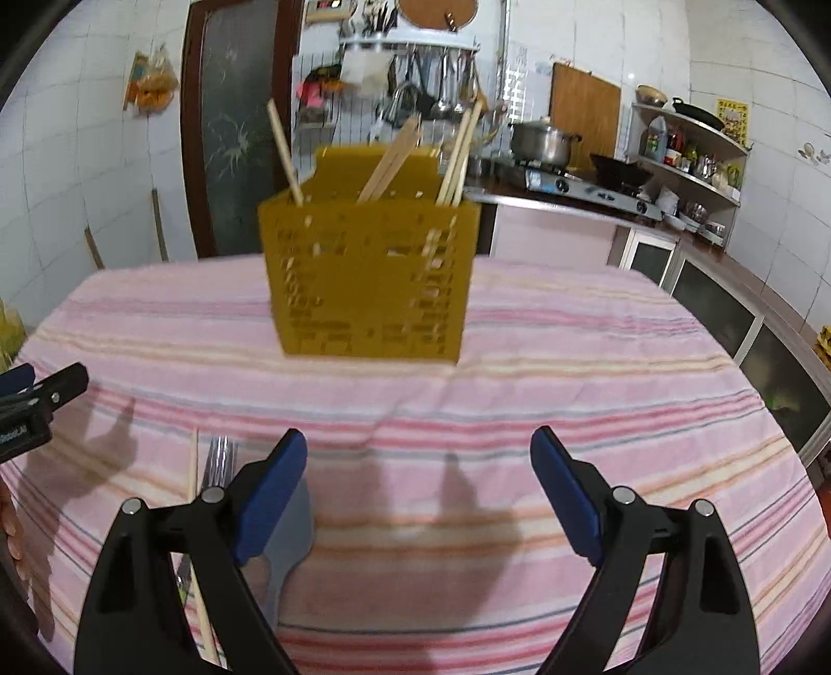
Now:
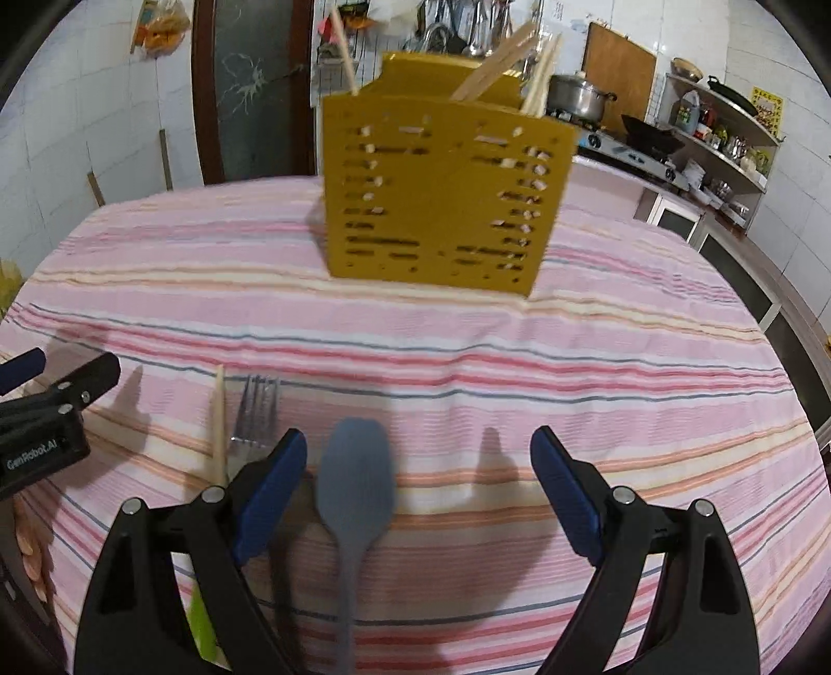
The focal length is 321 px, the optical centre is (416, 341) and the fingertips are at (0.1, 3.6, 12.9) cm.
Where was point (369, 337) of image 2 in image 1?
[306, 409]
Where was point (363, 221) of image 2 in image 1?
[303, 310]
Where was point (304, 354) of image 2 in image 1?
[257, 421]
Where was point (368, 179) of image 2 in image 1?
[301, 275]
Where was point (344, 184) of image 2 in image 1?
[283, 280]
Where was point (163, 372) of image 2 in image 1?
[151, 432]
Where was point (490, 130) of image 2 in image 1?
[394, 222]
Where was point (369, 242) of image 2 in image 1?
[310, 326]
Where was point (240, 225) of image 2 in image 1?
[215, 303]
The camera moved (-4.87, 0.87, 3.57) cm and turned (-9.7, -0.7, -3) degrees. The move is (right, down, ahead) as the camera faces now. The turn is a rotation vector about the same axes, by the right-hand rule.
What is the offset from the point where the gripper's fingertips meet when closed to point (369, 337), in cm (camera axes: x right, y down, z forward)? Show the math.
In image 1: (306, 409)
Lens distortion: too large to triangulate
Depth by eye: about 18.7 cm
Right of the camera = (x - centre x) * depth / focal length = (369 - 416) * 18.7 / 321 = -2.7 cm
Down from the camera = (y - centre y) * depth / focal length = (337 - 341) * 18.7 / 321 = -0.2 cm
Offset = (right, down, depth) - fingertips = (-2.7, -0.2, 18.7) - (0.1, 3.6, 12.9) = (-2.8, -3.8, 5.8) cm
Between the fingers? no
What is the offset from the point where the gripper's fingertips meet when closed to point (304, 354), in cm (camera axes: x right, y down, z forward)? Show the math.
In image 1: (257, 421)
Lens distortion: too large to triangulate
Depth by eye: about 17.4 cm
Right of the camera: about -6.4 cm
Down from the camera: about 0.8 cm
Offset = (right, down, depth) - fingertips = (-6.4, 0.8, 17.4) - (0.1, 3.6, 12.9) = (-6.5, -2.8, 4.5) cm
Between the fingers? no
